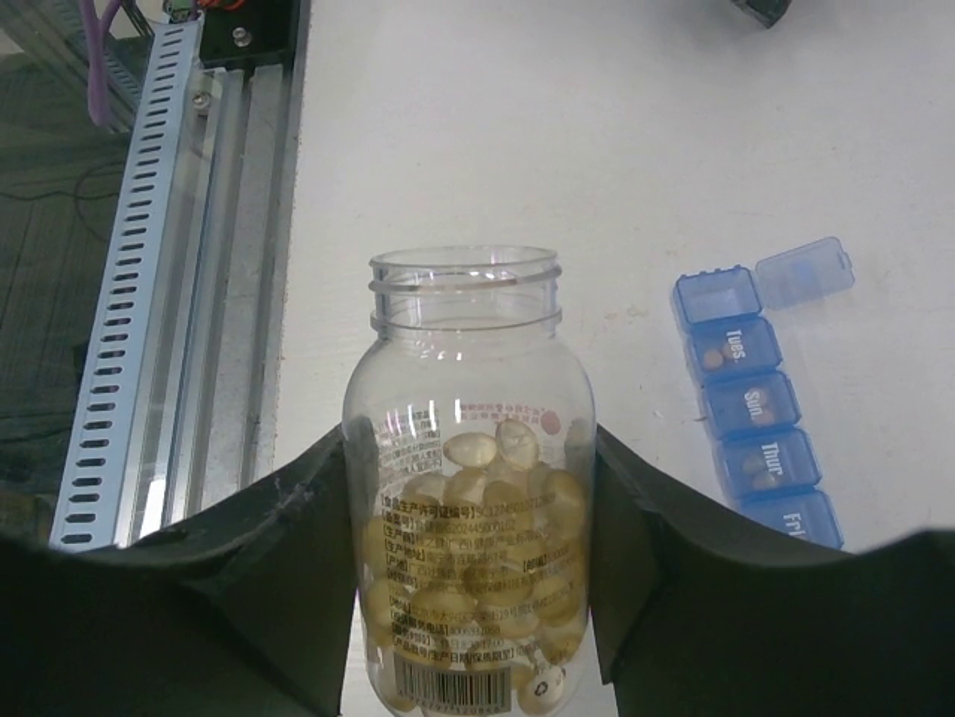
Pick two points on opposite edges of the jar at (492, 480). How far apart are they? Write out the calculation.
True size ≈ 4.6 cm
Endpoints: (350, 483), (592, 479)
Apparent size = √((592 − 350)² + (483 − 479)²) = 242 px
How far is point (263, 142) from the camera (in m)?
0.393
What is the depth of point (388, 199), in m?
0.361
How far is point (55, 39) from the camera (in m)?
0.834
